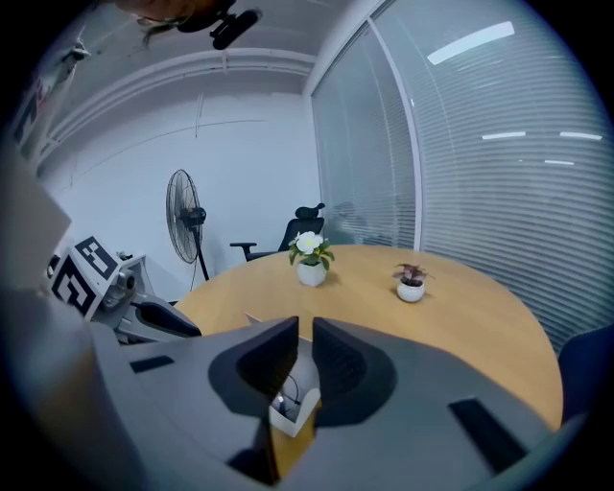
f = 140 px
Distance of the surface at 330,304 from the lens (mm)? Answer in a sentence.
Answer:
The z-distance from the camera to the surface at 330,304 is 318 millimeters.
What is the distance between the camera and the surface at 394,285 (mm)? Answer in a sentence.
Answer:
The surface at 394,285 is at a depth of 360 millimeters.
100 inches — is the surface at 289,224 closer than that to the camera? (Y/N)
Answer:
Y
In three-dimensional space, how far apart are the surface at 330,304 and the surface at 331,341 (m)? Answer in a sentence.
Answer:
Taking depth into account, the surface at 330,304 and the surface at 331,341 are 0.252 meters apart.
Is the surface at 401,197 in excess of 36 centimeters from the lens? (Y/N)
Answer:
Y
